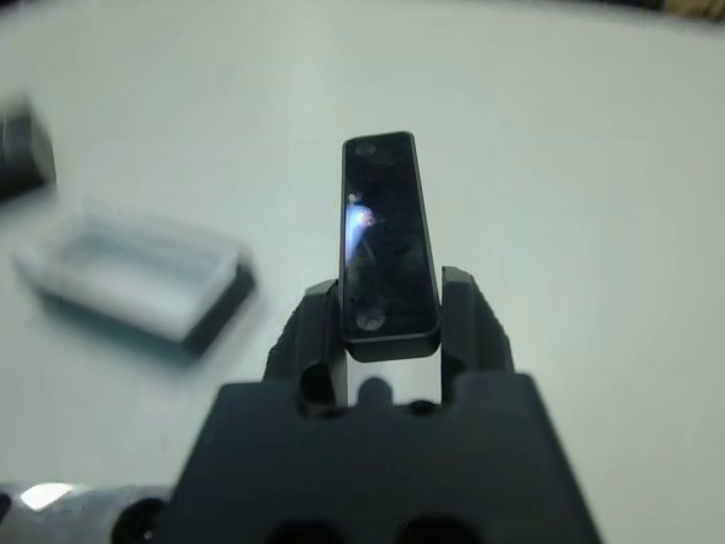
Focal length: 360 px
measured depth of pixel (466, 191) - 23.5 cm
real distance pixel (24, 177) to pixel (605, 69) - 48.0 cm
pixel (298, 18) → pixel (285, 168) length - 34.5 cm
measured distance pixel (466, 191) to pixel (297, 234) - 11.1 cm
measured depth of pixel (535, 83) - 33.3 cm
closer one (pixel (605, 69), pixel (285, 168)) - pixel (285, 168)
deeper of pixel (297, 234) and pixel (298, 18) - pixel (298, 18)
